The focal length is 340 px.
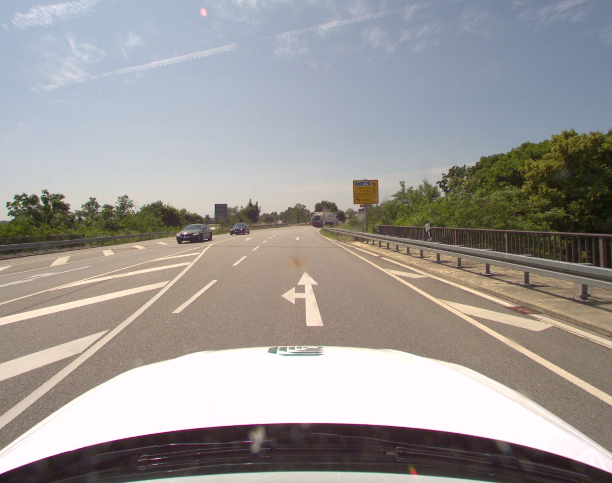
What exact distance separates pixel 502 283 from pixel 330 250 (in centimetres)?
973

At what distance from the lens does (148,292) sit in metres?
7.30

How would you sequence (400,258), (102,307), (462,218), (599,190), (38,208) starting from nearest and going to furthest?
1. (102,307)
2. (400,258)
3. (462,218)
4. (599,190)
5. (38,208)

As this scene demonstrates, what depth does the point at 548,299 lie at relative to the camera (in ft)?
19.9

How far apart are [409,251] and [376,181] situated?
10.9m

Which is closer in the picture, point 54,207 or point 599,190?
point 599,190

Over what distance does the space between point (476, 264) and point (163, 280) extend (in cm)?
873

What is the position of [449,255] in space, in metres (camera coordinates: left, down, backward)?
(-3.99, 0.35, -9.75)

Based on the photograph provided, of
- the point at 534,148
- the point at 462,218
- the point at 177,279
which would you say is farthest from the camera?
the point at 534,148

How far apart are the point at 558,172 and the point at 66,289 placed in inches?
1375

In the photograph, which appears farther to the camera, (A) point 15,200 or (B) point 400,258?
(A) point 15,200

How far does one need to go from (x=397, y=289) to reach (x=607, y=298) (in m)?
3.37

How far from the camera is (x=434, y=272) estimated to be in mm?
9507

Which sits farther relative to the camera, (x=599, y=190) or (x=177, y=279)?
(x=599, y=190)

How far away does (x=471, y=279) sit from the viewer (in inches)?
317

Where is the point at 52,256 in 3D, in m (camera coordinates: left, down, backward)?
(14.60, 0.86, -18.87)

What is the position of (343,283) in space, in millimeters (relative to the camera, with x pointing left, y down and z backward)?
(-850, 958, -8028)

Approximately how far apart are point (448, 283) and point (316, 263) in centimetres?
468

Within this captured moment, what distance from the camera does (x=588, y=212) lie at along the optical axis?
27484 millimetres

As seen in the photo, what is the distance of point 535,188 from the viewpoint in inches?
1208

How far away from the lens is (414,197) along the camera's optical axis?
2956 cm

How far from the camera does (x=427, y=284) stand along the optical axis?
7.91 metres

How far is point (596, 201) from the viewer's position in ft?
89.3
